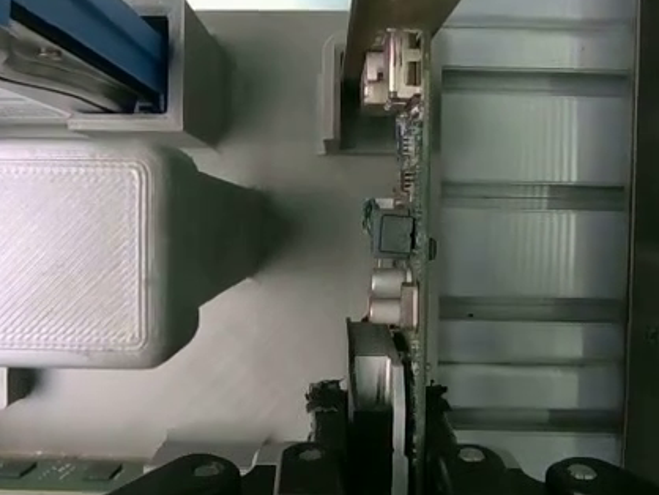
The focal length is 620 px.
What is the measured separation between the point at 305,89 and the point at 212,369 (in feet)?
0.337

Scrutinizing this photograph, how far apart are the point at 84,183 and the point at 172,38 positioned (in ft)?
0.372

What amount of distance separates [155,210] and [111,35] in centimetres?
8.5

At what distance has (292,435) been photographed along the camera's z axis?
219 mm

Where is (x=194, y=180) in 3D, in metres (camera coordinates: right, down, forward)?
(-0.019, -0.010, 0.088)

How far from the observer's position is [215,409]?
219mm

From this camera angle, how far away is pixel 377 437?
12.7 cm

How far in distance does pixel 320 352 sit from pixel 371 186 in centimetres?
6.0

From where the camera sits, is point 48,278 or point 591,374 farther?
point 591,374

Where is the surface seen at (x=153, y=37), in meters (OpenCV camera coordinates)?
(-0.048, -0.058, 0.169)

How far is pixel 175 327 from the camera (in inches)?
3.14

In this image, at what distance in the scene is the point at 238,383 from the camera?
8.62 inches

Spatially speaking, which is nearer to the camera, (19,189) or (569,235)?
(19,189)

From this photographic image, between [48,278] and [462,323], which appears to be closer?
[48,278]

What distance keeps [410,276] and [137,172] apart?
0.257 feet

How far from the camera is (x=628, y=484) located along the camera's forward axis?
0.325 ft

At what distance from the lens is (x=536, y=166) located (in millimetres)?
216

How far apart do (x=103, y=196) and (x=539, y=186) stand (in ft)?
0.575

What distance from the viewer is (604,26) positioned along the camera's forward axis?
0.695 feet

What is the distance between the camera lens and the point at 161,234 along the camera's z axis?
76 millimetres

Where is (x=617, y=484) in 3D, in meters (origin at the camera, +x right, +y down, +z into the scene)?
(0.046, 0.038, 0.099)
